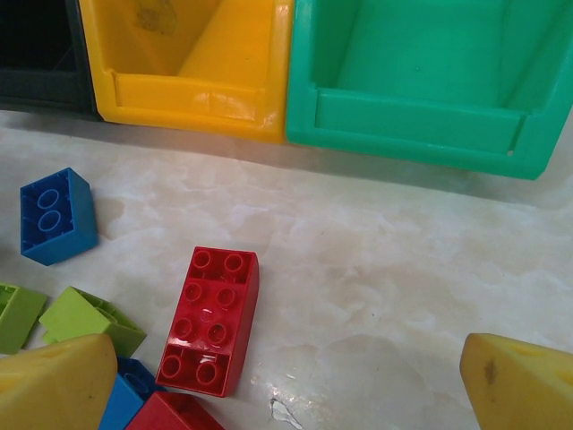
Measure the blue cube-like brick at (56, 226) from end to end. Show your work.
Real size ~ 5.2 cm
Opposite edges: (50, 175), (61, 261)
Size in the image = sqrt((61 - 50)**2 + (261 - 175)**2) = 87 px
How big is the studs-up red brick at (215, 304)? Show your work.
Real size ~ 6.2 cm
Opposite edges: (195, 390), (229, 251)
Size in the image = sqrt((229 - 195)**2 + (390 - 251)**2) = 143 px
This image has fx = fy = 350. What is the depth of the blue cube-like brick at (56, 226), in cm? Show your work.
Distance = focal length * real size / size in the image = 350 * 5.2 / 87 = 20.9 cm
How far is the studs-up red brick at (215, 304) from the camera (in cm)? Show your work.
Distance = focal length * real size / size in the image = 350 * 6.2 / 143 = 15.2 cm
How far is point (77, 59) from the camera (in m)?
0.20
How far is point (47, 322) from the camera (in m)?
0.16
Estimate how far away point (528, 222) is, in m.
0.17
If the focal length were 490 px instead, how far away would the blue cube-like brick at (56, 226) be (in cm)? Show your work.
Distance = focal length * real size / size in the image = 490 * 5.2 / 87 = 29.3 cm
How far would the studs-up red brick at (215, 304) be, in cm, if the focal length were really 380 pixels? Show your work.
Distance = focal length * real size / size in the image = 380 * 6.2 / 143 = 16.5 cm
